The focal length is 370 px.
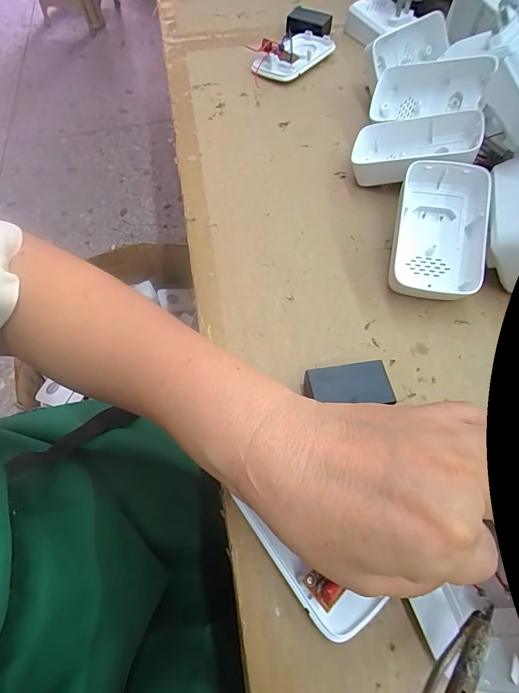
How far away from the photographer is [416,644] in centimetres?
17.8

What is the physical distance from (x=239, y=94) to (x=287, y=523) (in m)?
0.41

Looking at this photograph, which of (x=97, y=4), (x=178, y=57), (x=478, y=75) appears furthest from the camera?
(x=97, y=4)

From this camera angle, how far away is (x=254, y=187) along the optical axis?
32.8 centimetres

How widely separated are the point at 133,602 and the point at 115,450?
0.13 metres

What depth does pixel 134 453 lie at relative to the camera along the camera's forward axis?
33.3cm

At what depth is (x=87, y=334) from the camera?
0.19 metres

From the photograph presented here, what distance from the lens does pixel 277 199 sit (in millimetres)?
318

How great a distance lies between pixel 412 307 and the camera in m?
0.27

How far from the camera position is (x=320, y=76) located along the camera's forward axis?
1.292ft

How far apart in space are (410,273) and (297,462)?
0.19 m

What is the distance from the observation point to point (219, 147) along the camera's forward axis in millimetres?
354

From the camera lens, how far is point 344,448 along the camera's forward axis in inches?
5.70

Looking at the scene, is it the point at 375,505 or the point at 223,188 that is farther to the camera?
the point at 223,188

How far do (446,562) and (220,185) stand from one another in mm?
311

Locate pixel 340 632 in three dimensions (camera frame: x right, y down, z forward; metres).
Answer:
(0.038, 0.133, 0.173)

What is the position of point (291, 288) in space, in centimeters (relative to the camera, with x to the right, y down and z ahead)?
(2.4, -4.3, 27.7)

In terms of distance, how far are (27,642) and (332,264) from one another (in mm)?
322

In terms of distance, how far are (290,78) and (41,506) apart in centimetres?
46.1

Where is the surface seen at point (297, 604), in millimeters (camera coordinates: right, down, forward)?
(19, 131, 188)

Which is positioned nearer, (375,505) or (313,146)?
(375,505)

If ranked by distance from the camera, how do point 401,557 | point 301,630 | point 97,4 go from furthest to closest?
point 97,4 > point 301,630 > point 401,557

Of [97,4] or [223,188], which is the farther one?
[97,4]
